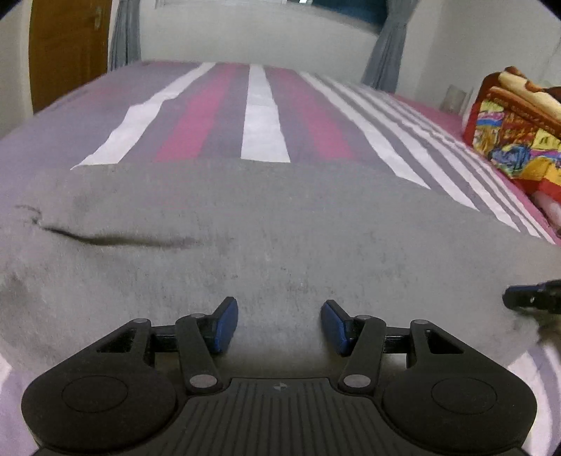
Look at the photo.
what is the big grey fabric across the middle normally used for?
it looks like bedding, so it's normally used to cover a bed or keep someone warm.
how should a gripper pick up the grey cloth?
pinch an edge or fold gently
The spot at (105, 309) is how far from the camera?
Approx. 12.0 cm.
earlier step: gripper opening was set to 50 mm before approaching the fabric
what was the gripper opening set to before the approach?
50 mm
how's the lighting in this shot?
it's bright and fairly even, like soft indoor light.
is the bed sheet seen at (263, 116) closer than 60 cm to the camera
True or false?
True.
